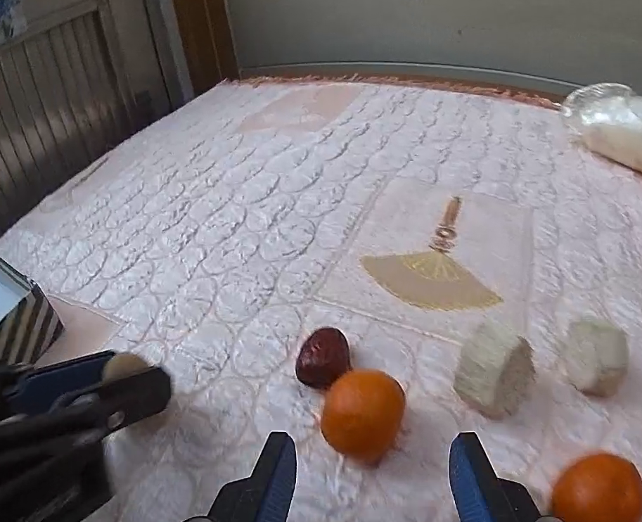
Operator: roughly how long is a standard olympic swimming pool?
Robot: an olympic swimming pool is 50 metres long.
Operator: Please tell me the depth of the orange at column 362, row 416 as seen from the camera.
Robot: Approx. 0.131 m.
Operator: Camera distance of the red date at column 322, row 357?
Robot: Approx. 0.167 m.
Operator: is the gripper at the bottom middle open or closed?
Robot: it's open
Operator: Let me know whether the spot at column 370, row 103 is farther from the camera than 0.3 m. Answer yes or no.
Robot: Yes.
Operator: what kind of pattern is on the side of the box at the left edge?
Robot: dark and light stripes
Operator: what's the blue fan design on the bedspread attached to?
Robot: it's gold or tan, not blue, and it's attached to a brown tassel-like handle
